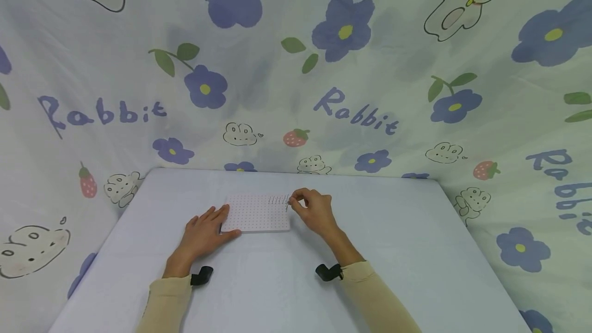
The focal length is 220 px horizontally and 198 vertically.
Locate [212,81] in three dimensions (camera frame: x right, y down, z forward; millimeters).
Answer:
(-198, -201, 458)

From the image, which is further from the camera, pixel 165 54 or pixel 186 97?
pixel 186 97

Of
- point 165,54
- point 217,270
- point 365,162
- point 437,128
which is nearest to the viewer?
point 165,54

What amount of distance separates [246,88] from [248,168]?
0.313 m

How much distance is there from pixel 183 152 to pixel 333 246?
521mm

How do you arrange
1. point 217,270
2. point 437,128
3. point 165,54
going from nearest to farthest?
point 165,54, point 217,270, point 437,128

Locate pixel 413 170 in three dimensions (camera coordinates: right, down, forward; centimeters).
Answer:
(38.6, 1.6, 76.7)

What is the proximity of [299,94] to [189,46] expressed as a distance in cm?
24.2

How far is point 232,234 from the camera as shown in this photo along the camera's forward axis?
546 mm

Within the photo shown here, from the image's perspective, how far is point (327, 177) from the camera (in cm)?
78.2

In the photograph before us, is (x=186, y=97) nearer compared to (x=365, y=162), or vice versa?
(x=186, y=97)

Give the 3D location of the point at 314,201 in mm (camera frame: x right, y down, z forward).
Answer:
(20, 89, 488)

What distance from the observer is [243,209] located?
0.609 m

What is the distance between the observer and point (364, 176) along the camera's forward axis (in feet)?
2.602

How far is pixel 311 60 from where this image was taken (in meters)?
0.441

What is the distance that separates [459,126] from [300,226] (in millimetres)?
535

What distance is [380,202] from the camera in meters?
0.722

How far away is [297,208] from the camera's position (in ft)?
1.623

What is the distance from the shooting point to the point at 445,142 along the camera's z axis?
2.117 ft

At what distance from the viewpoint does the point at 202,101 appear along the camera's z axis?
49.3 centimetres

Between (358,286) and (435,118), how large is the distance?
505 millimetres

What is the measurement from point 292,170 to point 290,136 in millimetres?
166

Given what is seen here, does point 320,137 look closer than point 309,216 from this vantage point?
No
